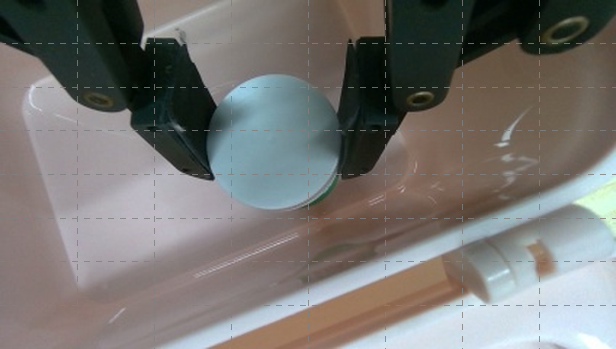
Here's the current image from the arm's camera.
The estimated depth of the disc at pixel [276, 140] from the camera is 0.08 m.
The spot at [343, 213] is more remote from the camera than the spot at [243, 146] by 0.09 m.
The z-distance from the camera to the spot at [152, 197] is 0.18 m.
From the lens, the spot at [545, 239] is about 0.05 m away.
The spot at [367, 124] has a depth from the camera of 0.07 m.
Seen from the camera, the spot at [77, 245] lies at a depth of 0.18 m.
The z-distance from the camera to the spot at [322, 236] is 0.17 m.
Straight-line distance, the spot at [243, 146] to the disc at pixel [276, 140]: 0.01 m.
